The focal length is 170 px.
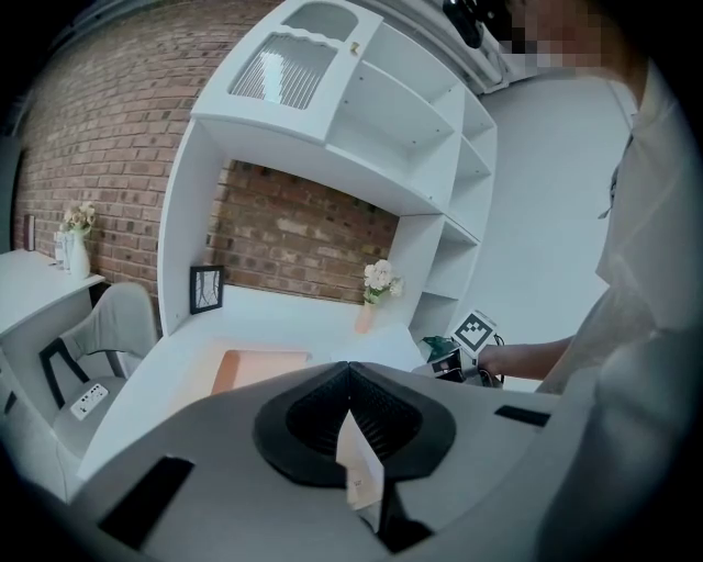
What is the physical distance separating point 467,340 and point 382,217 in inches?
24.90

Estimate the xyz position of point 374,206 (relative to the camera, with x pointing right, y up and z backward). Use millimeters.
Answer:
(115, 336, -706)

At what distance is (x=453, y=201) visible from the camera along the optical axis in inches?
27.88

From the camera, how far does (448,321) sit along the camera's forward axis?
0.68 metres

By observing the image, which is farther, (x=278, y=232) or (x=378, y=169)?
(x=278, y=232)

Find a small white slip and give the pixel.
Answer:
[358,467]

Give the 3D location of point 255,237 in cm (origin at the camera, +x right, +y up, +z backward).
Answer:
(-35.2, 16.6, -57.2)

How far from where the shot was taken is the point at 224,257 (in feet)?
1.80

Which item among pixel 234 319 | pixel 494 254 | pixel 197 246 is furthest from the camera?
pixel 494 254

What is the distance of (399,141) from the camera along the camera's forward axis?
0.56 meters

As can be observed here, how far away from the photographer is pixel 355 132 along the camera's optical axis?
0.51 m

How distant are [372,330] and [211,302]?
631 mm

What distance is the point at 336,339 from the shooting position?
0.56 m

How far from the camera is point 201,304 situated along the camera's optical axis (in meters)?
0.43

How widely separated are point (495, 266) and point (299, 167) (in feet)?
2.79

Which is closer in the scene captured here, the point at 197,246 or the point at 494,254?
the point at 197,246

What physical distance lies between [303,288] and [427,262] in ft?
1.63

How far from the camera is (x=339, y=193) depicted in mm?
637
